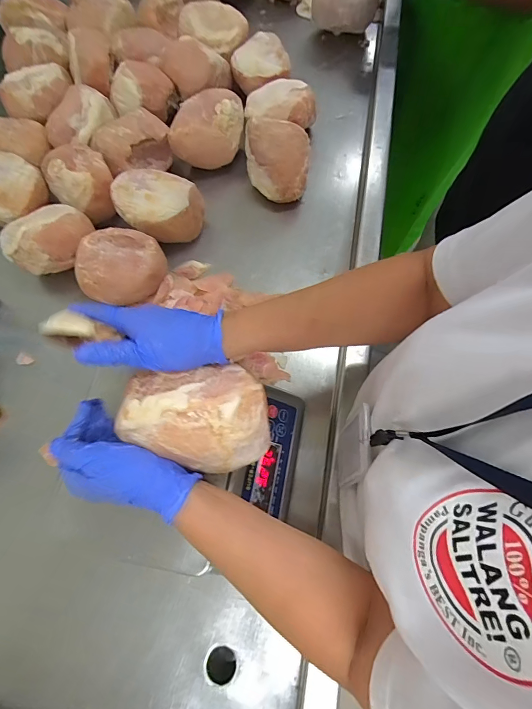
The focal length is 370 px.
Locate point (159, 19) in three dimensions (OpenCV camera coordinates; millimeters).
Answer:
(-238, -748, 808)

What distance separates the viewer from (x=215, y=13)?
79.2 centimetres

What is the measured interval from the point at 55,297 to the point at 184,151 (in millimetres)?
362

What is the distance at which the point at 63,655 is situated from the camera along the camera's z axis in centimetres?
45.0

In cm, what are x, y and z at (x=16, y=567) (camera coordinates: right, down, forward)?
(-33.5, 28.5, 50.5)

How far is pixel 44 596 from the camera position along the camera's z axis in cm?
48.6

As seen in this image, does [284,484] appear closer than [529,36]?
Yes

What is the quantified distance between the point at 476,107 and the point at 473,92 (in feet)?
0.13

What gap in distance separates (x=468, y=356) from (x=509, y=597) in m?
0.12

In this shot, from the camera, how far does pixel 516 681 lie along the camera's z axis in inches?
6.30

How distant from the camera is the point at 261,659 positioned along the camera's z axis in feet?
1.45

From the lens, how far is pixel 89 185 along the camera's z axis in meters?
0.62

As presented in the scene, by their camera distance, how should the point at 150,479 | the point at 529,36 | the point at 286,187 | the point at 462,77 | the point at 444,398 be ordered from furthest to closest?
1. the point at 462,77
2. the point at 529,36
3. the point at 286,187
4. the point at 150,479
5. the point at 444,398

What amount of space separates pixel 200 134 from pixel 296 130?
0.18 metres

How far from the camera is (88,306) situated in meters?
0.38

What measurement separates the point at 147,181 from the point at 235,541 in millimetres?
549

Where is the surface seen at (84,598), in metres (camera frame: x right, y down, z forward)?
(-0.236, 0.316, 0.489)

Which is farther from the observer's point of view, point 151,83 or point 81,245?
point 151,83

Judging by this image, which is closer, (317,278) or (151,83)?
(317,278)

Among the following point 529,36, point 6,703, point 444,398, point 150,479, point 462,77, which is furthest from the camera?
point 462,77

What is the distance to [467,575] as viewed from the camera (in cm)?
18.4

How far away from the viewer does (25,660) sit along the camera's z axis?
1.450 ft

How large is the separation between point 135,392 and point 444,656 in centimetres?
29.3
